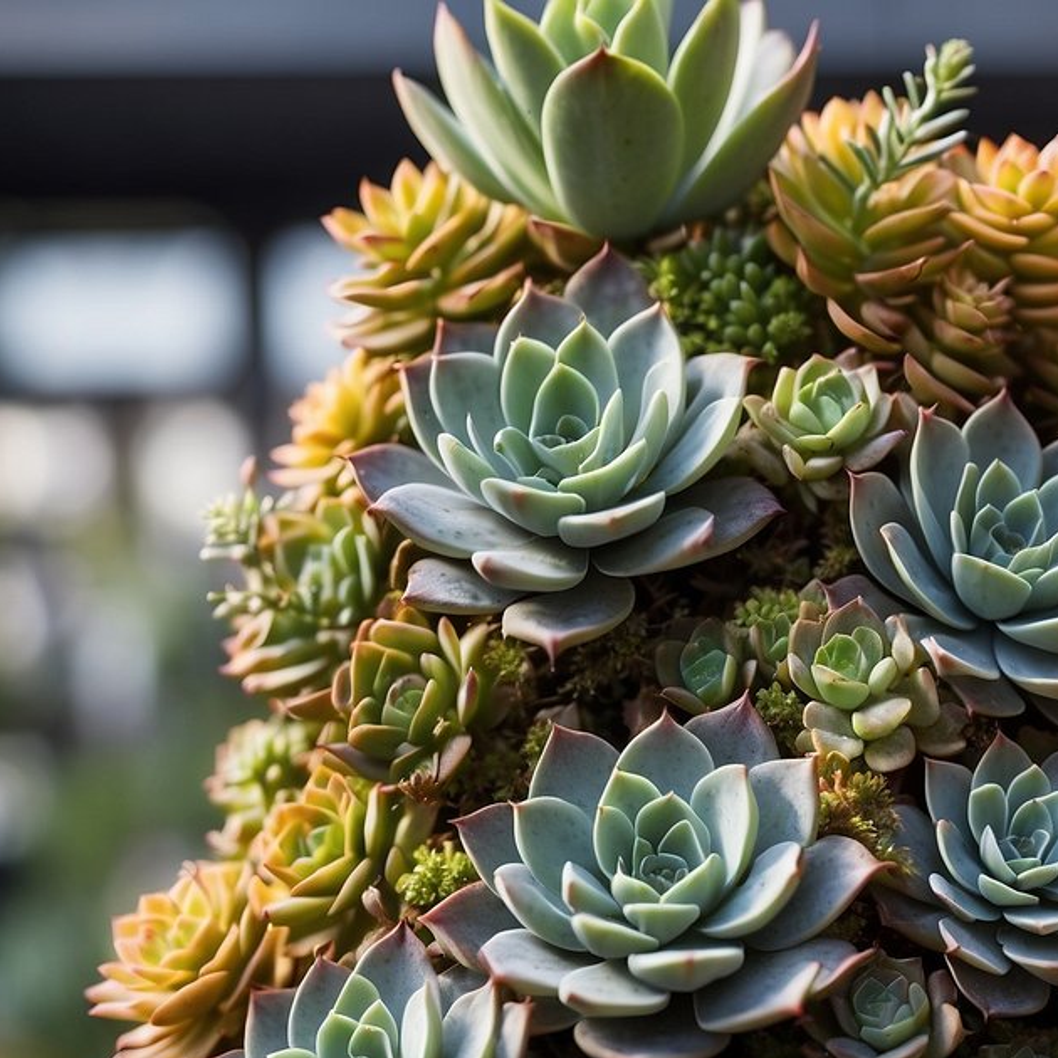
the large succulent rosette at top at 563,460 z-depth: 0.767 metres
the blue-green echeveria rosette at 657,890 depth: 0.750 metres
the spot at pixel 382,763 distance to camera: 0.774 metres
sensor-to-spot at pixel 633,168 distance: 0.787 metres
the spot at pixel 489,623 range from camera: 0.778 metres
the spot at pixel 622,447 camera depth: 0.769 metres
